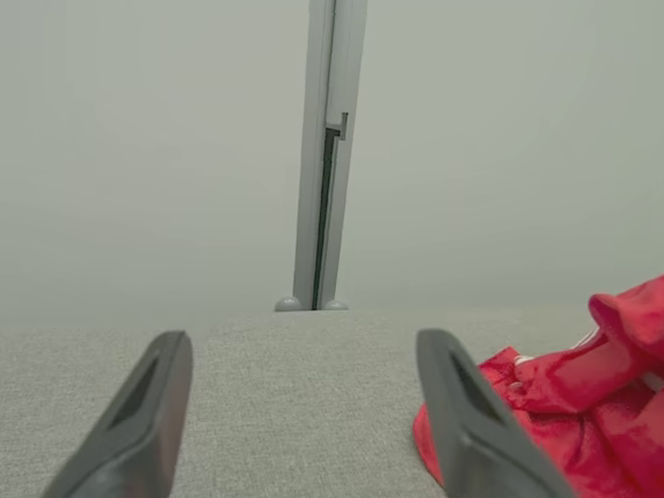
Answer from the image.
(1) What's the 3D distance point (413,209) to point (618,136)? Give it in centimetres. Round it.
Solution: approx 31 cm
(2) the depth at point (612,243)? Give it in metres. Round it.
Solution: 0.88 m from the camera.
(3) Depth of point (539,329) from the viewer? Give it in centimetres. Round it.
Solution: The camera is 50 cm from point (539,329).
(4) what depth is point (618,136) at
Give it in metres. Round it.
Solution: Looks like 0.82 m.
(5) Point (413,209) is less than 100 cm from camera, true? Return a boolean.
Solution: True
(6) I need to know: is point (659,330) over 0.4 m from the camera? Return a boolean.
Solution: False
